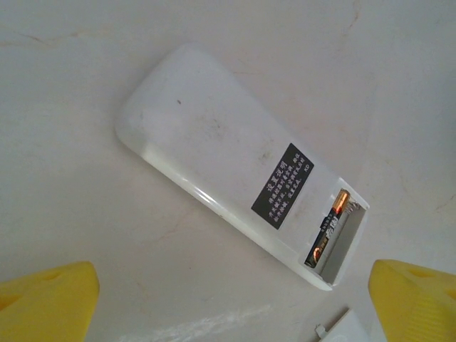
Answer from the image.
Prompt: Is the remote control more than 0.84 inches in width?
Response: yes

